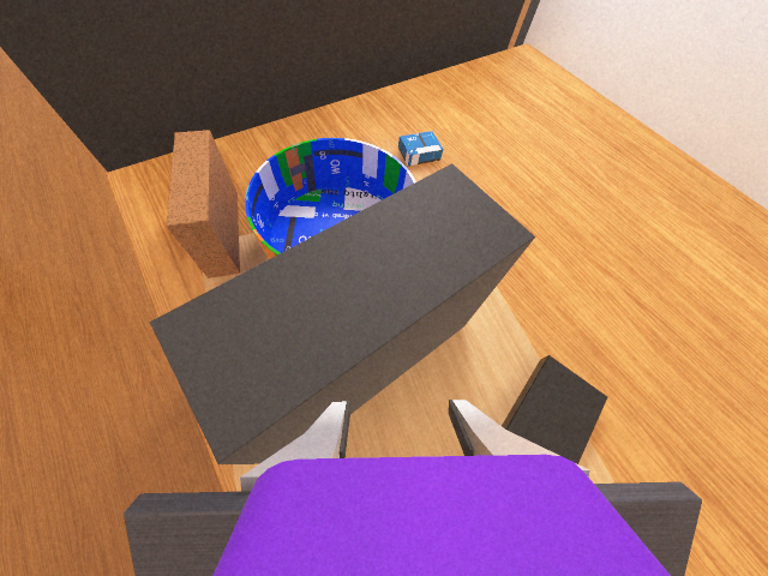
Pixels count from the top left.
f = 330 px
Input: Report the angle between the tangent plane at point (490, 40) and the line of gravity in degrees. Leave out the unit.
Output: 0
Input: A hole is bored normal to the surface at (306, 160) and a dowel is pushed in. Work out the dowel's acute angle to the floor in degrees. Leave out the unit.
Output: 3
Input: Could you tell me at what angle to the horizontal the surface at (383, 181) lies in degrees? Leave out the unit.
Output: 84
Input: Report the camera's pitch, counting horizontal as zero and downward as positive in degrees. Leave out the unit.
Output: 62
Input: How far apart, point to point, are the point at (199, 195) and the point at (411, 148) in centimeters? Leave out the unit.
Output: 33.2
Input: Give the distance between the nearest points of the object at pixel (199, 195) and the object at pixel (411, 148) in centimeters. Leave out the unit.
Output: 27.4
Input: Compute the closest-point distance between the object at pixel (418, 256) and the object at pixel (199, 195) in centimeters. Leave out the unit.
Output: 13.5
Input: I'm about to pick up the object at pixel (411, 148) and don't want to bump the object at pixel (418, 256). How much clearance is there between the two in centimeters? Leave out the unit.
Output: 21.0
